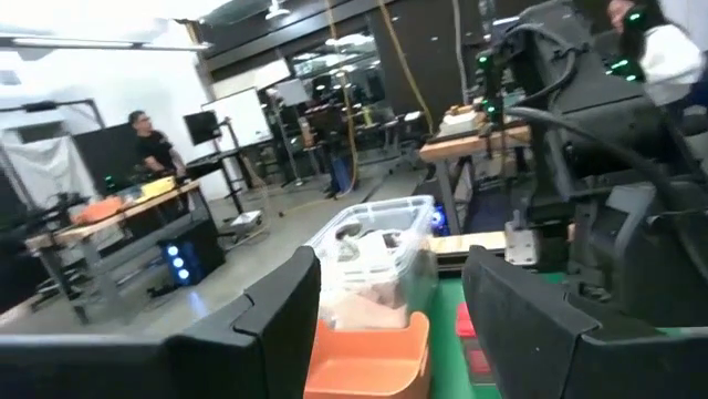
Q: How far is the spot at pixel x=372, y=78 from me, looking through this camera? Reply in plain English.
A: 16.4 feet.
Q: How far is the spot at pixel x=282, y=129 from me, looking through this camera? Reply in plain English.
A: 16.8 feet.
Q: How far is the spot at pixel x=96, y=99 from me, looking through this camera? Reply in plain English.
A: 13.4 feet.
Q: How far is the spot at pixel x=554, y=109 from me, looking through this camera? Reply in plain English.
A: 1.0 feet.
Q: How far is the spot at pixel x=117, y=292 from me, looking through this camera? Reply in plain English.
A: 10.3 feet.
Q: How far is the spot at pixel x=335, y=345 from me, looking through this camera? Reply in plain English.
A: 1.8 feet.
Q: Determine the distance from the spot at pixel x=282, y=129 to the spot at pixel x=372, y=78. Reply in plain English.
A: About 4.8 feet, straight-line.
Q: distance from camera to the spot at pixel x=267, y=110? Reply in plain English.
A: That's 16.5 feet.
